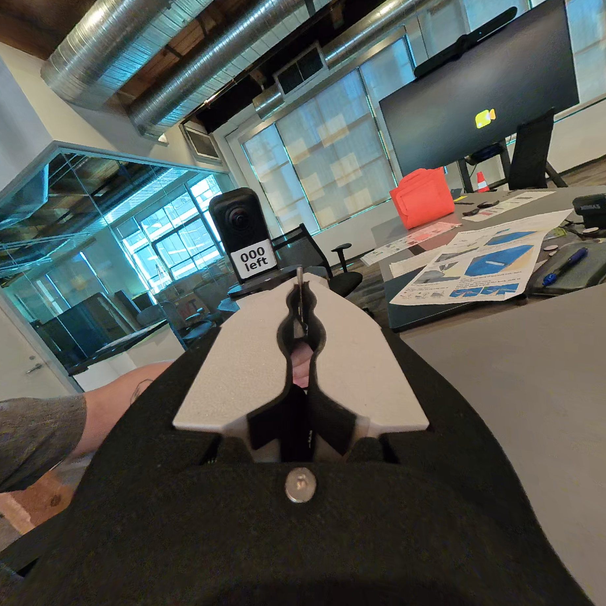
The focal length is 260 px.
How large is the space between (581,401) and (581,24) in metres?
5.93

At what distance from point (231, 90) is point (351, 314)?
502.2 cm

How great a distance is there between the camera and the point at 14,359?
2.51 metres

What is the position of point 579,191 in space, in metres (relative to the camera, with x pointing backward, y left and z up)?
(-0.949, -0.984, 0.400)

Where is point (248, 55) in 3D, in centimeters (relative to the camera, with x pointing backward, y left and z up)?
(-263.3, 53.9, 247.6)

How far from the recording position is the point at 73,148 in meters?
2.26

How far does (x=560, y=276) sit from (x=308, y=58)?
430.4 cm

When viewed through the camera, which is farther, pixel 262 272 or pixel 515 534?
pixel 262 272

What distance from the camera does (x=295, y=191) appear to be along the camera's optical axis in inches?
192.82

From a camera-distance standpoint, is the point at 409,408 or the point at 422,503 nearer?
the point at 422,503

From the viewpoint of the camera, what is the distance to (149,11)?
1909mm

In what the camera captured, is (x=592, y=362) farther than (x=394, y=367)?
Yes

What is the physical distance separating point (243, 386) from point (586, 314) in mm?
504

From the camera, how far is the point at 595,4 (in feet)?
11.06

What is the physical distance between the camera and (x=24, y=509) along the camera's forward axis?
135.6cm

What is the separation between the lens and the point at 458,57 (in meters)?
2.69

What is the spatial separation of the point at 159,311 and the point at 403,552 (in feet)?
14.24

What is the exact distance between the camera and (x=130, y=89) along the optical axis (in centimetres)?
298.4

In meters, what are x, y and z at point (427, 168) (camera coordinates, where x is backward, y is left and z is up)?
(-3.119, -1.464, 1.590)

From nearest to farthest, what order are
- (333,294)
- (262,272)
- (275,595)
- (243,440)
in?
(275,595) < (243,440) < (333,294) < (262,272)

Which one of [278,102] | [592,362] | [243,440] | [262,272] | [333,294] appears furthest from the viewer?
[278,102]

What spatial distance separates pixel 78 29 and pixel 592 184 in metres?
5.23

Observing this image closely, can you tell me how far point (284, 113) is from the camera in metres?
4.41
